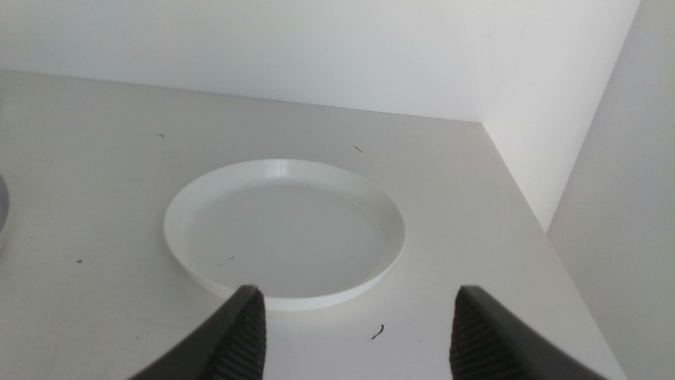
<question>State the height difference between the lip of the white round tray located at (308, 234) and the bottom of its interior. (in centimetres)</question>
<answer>1.7 cm</answer>
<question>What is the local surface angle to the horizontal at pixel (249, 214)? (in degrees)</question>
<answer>1°</answer>
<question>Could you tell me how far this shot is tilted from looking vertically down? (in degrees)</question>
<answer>59°</answer>
